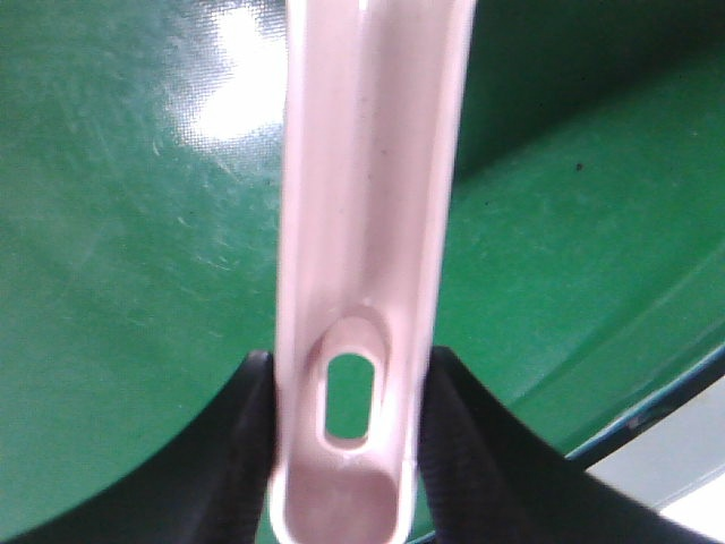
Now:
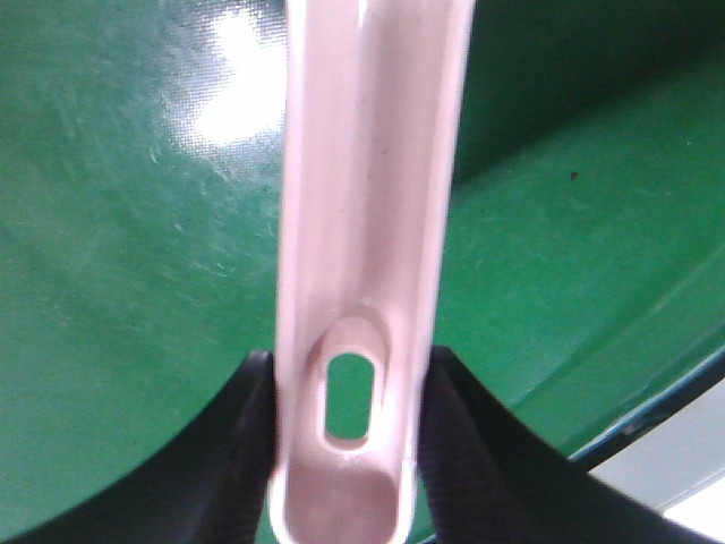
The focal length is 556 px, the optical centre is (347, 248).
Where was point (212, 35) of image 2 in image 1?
[214, 26]
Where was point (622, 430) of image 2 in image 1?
[626, 423]
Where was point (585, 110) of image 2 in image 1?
[590, 101]
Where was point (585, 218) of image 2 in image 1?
[590, 210]
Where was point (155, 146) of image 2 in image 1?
[158, 139]
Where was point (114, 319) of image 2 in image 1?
[118, 312]
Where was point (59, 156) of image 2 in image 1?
[61, 150]
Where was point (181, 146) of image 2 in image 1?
[184, 139]
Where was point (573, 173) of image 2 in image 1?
[579, 165]
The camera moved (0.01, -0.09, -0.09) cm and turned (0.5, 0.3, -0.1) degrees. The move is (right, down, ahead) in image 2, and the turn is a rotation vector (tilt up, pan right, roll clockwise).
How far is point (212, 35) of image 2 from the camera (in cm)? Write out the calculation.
Match in image 1: (214, 26)
Lens distortion: small
Without the rotation = (214, 26) rotated by (-0.5, -0.3, 0.1) degrees = (212, 31)
Shift in y = 31 - 35 = -4 px, too small to triangulate
Depth by eye ≈ 16.7 cm
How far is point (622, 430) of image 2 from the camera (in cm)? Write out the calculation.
Match in image 1: (626, 423)
Lens distortion: small
Without the rotation = (626, 423) rotated by (-0.5, -0.3, 0.1) degrees = (623, 428)
Shift in y = 428 - 430 = -2 px, too small to triangulate
Depth by eye ≈ 24.2 cm
